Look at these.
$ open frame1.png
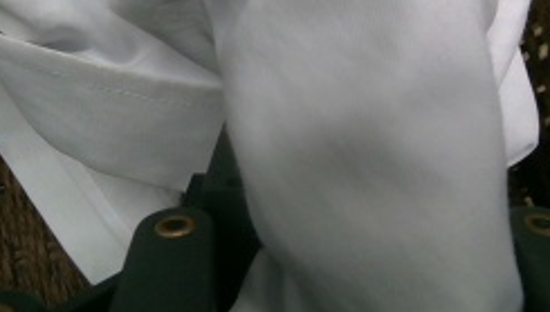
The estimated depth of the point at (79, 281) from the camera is 17.0 centimetres.
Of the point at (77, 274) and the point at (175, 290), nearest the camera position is the point at (175, 290).
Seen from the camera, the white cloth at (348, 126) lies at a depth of 5.9 centimetres.
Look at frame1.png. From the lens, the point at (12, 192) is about 17.2 centimetres away.
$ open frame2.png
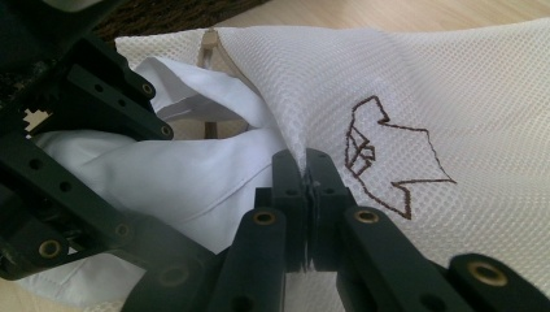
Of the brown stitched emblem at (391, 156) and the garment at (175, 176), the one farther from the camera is the brown stitched emblem.
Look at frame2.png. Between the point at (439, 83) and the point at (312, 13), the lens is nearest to the point at (439, 83).
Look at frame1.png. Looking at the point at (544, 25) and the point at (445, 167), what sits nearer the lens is the point at (445, 167).
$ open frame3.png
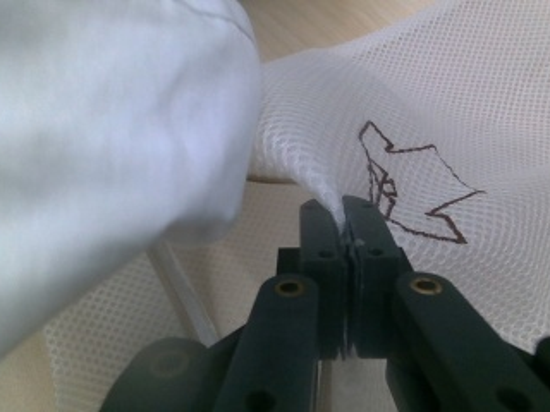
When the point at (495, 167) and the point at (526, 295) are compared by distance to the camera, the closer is the point at (526, 295).
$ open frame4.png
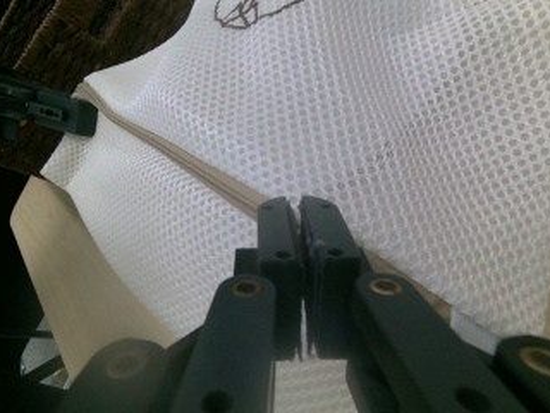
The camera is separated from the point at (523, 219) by 10.6 centimetres.
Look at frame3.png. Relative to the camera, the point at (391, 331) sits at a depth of 7.9 centimetres.
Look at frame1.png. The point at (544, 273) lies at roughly 6.6 centimetres from the camera.
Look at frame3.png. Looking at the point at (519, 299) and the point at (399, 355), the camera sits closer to the point at (399, 355).
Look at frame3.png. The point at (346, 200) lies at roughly 11.9 centimetres from the camera.
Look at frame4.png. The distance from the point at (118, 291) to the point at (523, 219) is 29.2 centimetres.
